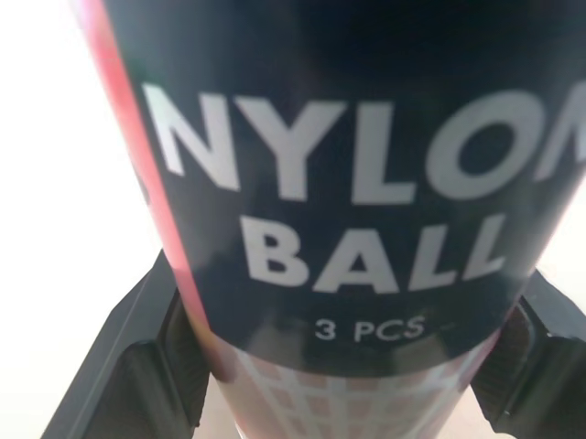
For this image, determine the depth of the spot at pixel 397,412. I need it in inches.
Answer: I'd estimate 2.3in.
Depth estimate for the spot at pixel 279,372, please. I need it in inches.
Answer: Around 2.1in.
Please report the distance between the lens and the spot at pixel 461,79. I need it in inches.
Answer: 1.3in.
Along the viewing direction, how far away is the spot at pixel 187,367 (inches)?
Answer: 2.5in or so.
